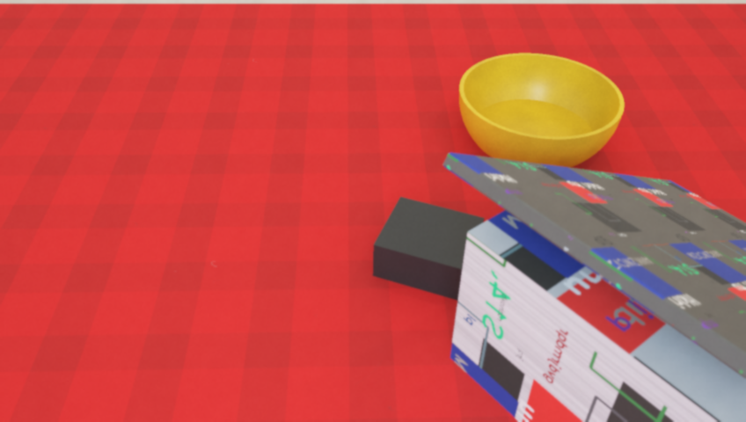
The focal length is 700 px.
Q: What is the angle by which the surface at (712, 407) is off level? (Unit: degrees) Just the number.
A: 0
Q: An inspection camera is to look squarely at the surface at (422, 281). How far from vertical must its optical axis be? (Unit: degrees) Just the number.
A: 90
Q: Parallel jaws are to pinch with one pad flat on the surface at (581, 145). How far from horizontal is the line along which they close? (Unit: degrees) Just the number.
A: 6
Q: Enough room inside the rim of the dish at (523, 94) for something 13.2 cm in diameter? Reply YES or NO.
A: NO.
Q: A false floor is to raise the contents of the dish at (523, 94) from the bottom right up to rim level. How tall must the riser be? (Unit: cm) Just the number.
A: 2.3
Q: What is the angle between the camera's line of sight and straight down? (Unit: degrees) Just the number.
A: 49
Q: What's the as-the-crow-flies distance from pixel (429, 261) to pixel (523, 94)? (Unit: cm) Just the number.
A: 15.7
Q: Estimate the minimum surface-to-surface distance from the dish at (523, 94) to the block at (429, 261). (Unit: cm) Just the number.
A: 5.4
